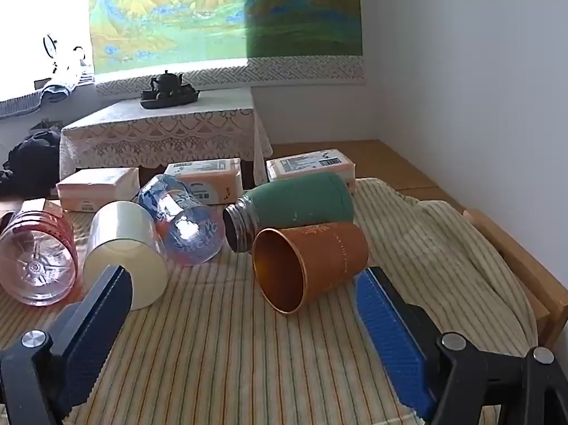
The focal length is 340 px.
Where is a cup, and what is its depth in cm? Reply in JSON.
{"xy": [335, 254], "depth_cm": 26.2}
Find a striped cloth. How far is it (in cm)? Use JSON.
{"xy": [220, 403], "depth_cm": 18.9}
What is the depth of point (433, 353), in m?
0.061
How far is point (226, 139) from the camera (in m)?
1.127
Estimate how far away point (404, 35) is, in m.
1.346
